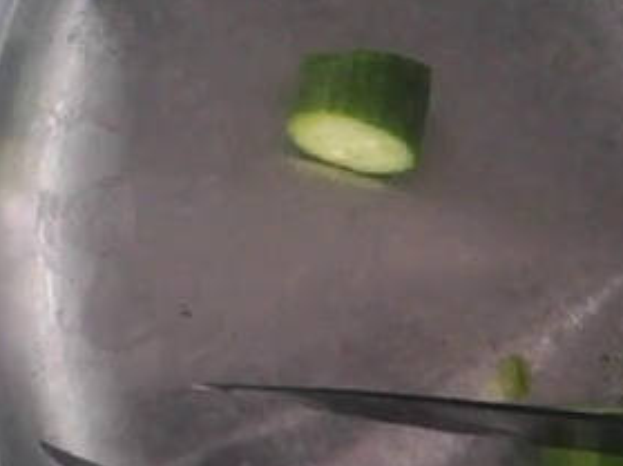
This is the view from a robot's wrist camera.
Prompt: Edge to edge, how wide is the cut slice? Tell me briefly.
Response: A grasp on the cut slice requires a jaw opening of about 2.1 centimetres.

